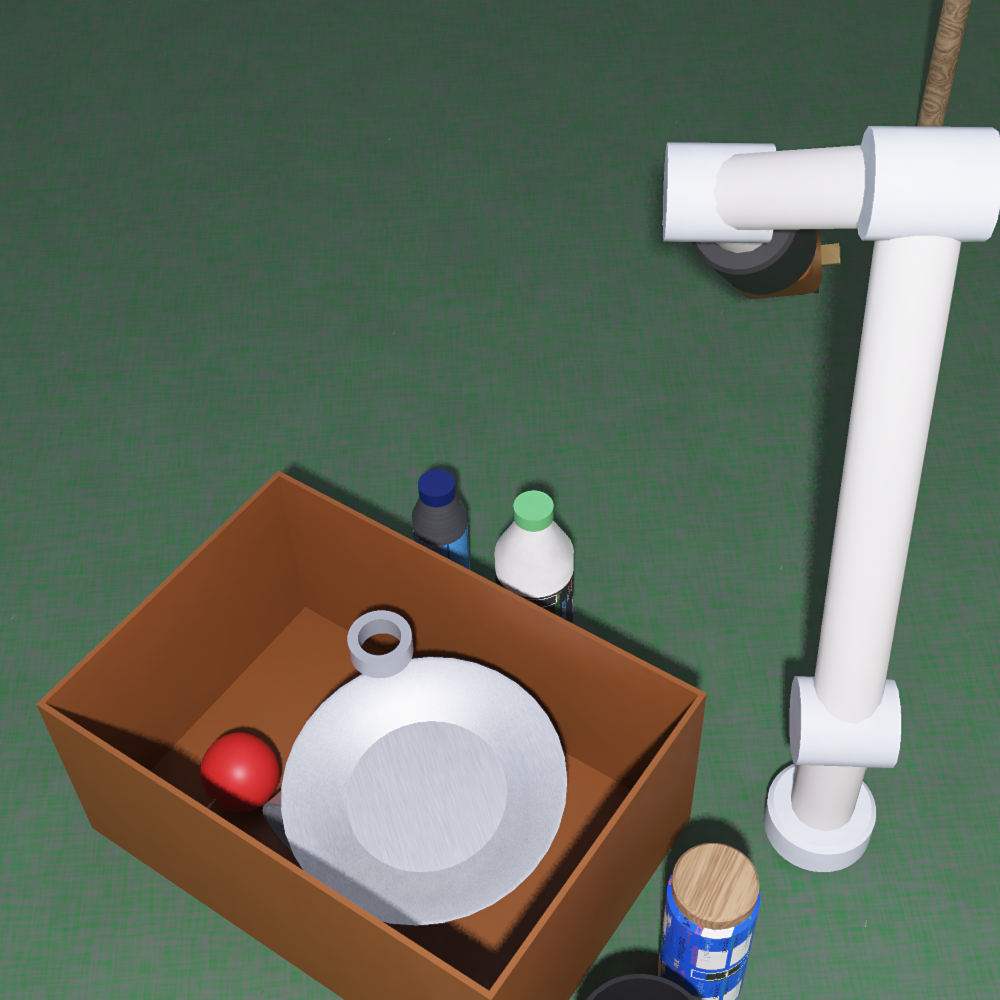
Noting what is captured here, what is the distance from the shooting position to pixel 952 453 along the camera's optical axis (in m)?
1.410

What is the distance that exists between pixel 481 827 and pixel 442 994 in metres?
0.148

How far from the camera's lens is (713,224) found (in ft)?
3.067

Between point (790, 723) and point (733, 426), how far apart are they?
43.0 cm

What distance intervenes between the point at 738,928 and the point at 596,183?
0.960 meters

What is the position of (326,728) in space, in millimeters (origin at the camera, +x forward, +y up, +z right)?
(1109, -167, -126)

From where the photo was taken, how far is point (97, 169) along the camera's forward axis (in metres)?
1.736

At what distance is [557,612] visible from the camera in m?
1.198

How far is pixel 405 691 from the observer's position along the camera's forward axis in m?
1.124

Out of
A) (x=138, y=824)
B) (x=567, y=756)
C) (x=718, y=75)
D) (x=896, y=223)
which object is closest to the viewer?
(x=896, y=223)

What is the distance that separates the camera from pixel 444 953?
43.11 inches

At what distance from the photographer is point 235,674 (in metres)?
1.254

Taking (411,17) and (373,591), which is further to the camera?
(411,17)

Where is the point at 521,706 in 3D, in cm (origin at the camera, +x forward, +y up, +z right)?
(110.3, -15.0, 1.6)

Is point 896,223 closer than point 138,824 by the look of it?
Yes

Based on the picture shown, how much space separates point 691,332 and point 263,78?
0.672 metres

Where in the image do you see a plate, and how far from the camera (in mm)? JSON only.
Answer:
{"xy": [425, 791], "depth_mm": 1088}

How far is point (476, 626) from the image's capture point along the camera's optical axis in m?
1.155
